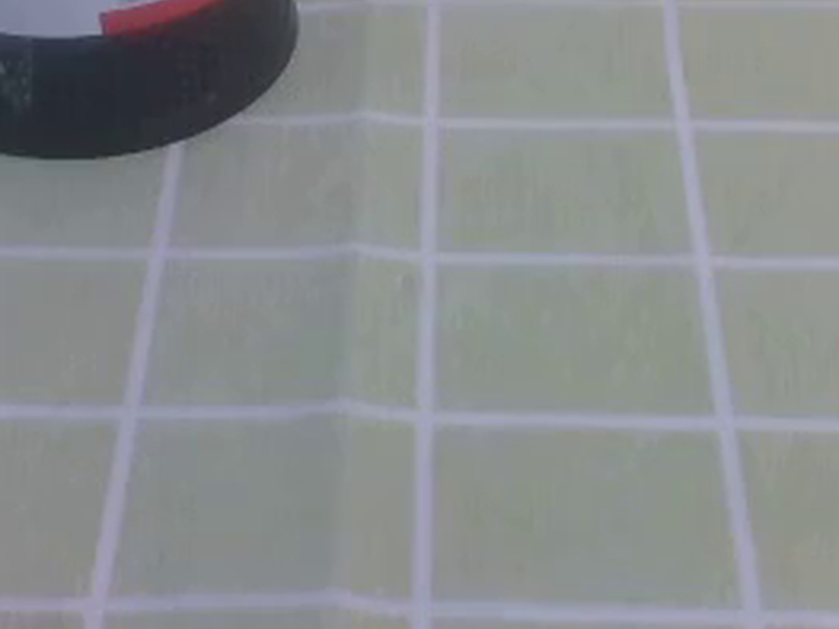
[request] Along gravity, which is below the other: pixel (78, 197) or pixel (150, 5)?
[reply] Pixel (78, 197)
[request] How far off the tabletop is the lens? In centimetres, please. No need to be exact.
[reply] About 22 centimetres
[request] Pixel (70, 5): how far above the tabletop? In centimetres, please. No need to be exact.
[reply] About 3 centimetres
